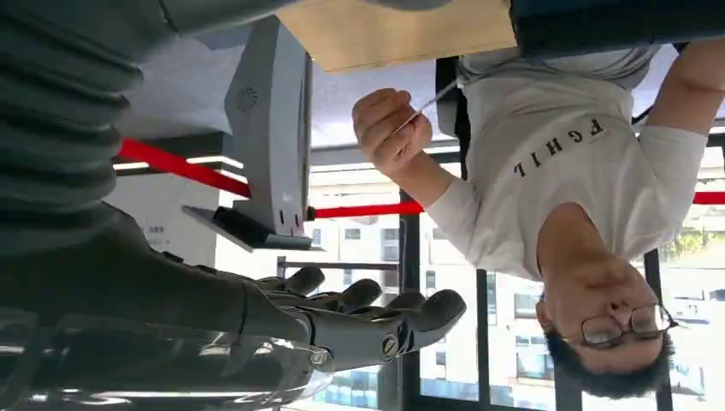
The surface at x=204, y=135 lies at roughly 3254mm from the camera.
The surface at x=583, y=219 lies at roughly 711mm from the camera.
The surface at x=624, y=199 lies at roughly 708mm from the camera.
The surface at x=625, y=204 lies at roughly 707mm from the camera.
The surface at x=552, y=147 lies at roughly 766mm from the camera.
